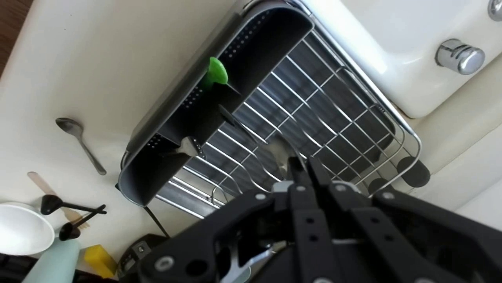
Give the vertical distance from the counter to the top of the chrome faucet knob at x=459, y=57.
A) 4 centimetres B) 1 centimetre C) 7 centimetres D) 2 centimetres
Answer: C
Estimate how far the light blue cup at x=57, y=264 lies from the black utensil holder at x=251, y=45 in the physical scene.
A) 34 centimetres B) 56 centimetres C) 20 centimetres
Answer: B
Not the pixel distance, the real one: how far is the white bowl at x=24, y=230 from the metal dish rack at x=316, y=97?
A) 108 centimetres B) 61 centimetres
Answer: B
